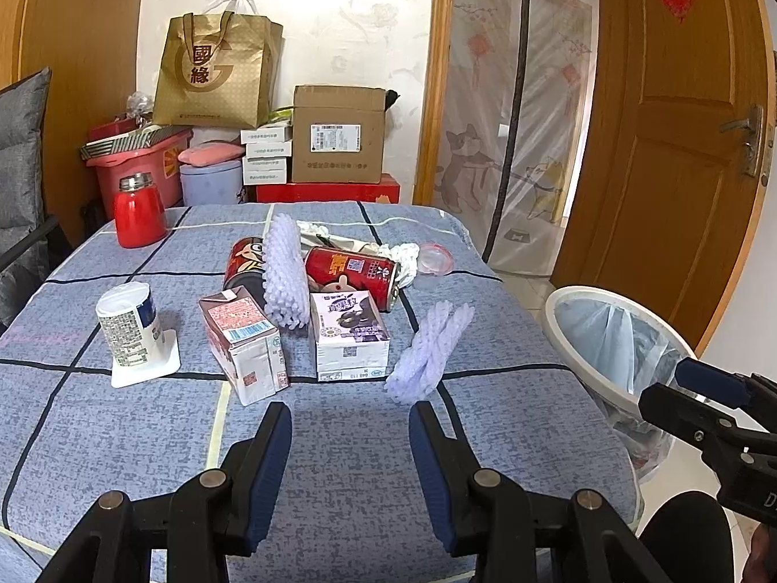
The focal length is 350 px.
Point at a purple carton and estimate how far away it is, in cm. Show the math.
Location: (349, 332)
Opposite edges: (310, 338), (387, 332)
Span in pixels = √((387 − 310)² + (338 − 332)²) = 77 px
True span ≈ 5.3 cm
Distance from the camera = focal length × true span ÷ span in pixels = 350 × 5.3 ÷ 77 = 24.1 cm
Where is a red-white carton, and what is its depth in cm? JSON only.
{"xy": [241, 341], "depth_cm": 20.5}
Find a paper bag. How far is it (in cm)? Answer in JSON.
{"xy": [213, 71], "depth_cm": 64.3}
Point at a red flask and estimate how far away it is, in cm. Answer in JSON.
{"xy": [140, 209], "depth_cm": 42.4}
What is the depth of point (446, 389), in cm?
25.2
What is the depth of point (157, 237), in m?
0.458
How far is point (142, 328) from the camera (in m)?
0.227
